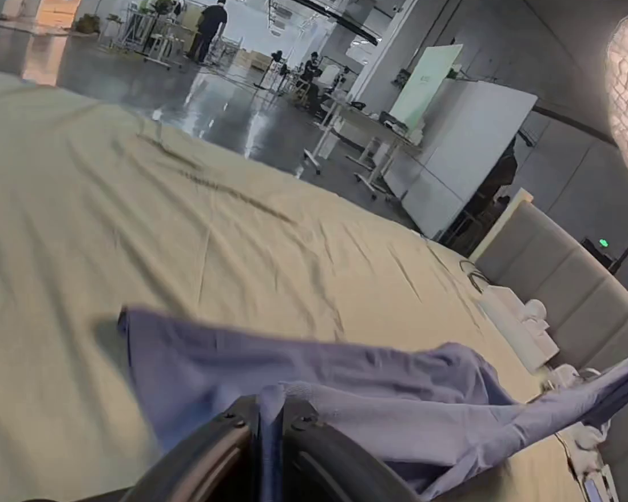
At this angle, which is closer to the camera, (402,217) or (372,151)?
(402,217)

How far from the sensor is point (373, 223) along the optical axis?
97.3 cm

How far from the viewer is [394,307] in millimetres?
593

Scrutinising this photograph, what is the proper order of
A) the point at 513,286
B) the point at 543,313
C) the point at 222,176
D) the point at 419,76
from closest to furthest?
the point at 222,176
the point at 543,313
the point at 513,286
the point at 419,76

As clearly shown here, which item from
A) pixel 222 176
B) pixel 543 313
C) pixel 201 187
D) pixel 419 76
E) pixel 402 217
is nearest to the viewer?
pixel 201 187

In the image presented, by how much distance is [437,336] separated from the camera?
59.3cm

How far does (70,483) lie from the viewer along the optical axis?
136 mm

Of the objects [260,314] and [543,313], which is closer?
[260,314]

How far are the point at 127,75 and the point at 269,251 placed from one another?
397.2 centimetres

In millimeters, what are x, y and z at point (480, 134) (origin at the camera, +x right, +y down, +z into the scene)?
(1671, -1152, 2857)

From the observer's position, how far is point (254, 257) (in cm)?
48.1

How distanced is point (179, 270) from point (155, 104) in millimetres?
2950

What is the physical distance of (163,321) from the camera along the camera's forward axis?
0.28 m

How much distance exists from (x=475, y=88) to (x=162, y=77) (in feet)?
12.87

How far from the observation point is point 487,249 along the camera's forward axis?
1247mm

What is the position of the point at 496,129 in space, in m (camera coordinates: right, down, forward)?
(1.740, -1.146, 2.659)

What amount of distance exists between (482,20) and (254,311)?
7.86 m

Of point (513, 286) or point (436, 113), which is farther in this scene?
point (436, 113)

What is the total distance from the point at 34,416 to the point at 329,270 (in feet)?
1.60

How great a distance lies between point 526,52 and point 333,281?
8.25m

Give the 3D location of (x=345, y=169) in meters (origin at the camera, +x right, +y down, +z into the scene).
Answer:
(0.397, -1.011, 3.975)

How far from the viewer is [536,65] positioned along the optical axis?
5.45 meters

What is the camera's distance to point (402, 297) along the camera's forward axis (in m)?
0.65
